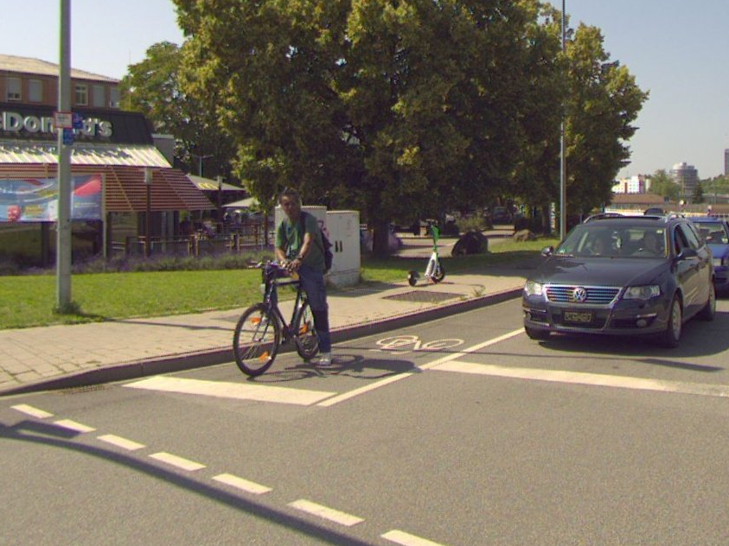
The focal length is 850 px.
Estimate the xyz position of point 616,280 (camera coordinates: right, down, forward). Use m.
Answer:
(2.77, 0.08, 9.39)

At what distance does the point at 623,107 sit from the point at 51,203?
27326 mm

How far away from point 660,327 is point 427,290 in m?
4.46

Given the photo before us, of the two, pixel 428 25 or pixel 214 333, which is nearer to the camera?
pixel 214 333

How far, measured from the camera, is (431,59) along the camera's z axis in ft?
63.5

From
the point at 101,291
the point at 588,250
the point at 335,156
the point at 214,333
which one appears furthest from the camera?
the point at 335,156

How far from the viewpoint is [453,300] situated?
13.4 meters

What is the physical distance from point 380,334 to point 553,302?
79.3 inches

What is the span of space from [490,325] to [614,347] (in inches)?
74.4

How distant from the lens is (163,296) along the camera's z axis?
1184 centimetres

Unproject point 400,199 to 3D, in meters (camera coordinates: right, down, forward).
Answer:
(0.88, -1.68, 20.21)

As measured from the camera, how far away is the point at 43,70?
3036 inches

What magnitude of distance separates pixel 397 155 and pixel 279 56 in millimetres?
3604

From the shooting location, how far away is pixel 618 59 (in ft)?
123

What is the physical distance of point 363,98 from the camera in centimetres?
1968

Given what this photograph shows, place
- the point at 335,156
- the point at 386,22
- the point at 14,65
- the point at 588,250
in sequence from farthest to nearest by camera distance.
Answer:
the point at 14,65 → the point at 335,156 → the point at 386,22 → the point at 588,250

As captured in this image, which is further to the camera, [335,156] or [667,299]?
[335,156]

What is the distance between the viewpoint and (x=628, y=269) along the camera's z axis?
30.6ft

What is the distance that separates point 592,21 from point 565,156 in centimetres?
667

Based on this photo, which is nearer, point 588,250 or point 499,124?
point 588,250

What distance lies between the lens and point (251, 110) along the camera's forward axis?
19.9m

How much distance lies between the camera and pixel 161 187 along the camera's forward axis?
2755 centimetres

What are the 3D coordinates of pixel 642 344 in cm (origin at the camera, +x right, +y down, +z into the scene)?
(301, 73, 929)
